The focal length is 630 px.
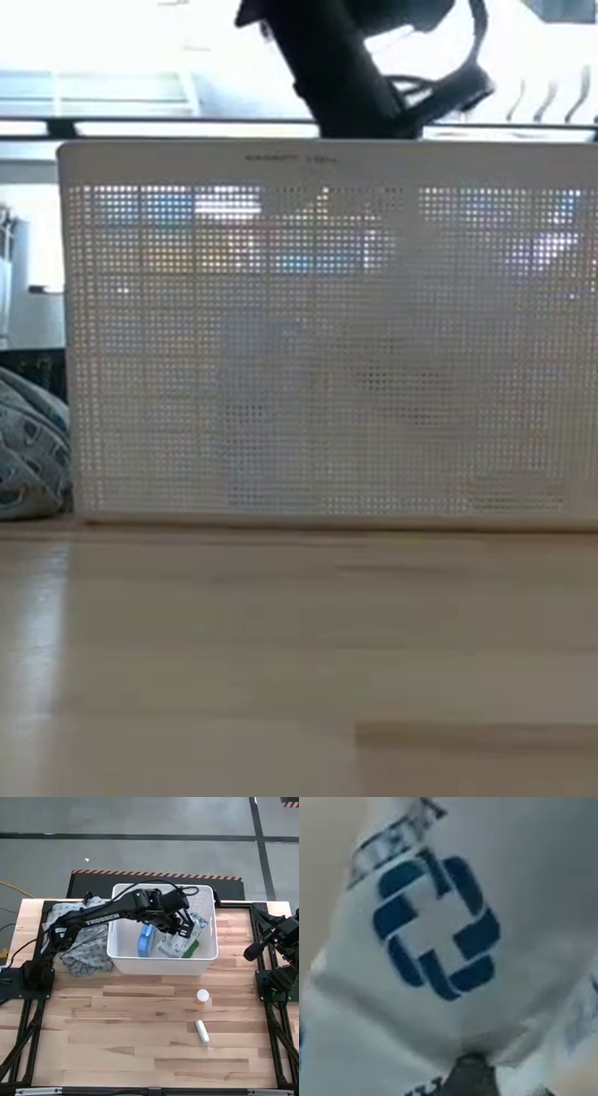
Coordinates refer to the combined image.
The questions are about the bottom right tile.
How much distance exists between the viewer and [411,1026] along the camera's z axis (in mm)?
118

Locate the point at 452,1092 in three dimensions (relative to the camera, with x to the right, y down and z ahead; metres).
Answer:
(0.001, 0.021, 0.089)

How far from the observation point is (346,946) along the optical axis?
4.75 inches

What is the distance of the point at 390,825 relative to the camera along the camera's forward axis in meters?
0.115

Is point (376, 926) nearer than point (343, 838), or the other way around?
point (376, 926)

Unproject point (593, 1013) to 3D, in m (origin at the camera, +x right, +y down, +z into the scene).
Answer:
(0.025, 0.011, 0.108)

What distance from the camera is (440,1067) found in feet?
0.383

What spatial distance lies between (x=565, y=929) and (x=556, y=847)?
1.3cm

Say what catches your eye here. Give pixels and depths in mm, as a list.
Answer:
- grey-white soft pack (506,921): 108 mm

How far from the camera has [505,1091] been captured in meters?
0.095

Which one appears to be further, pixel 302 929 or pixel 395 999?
pixel 302 929

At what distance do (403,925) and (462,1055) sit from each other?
0.026m

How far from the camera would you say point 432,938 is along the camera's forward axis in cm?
11.3

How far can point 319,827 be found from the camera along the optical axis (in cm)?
28.8

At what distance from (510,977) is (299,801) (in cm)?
20.7

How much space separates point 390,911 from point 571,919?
33 millimetres

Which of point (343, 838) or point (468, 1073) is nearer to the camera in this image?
point (468, 1073)

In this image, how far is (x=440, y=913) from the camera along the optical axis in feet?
0.368
